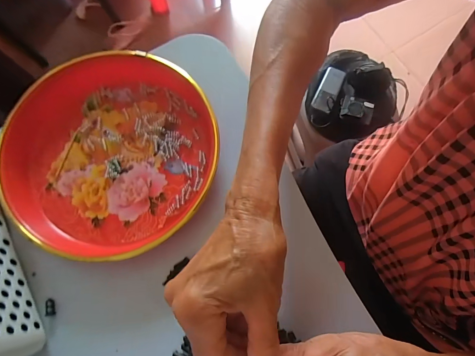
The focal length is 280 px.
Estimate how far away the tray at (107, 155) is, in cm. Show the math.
Endpoints: (0, 152), (219, 152)
Physical size ≈ 23.4 cm
Size in pixels = 219 - 0 = 219 px
Distance from the camera = focal length · physical size / size in pixels = 280 · 23.4 / 219 = 29.9 cm
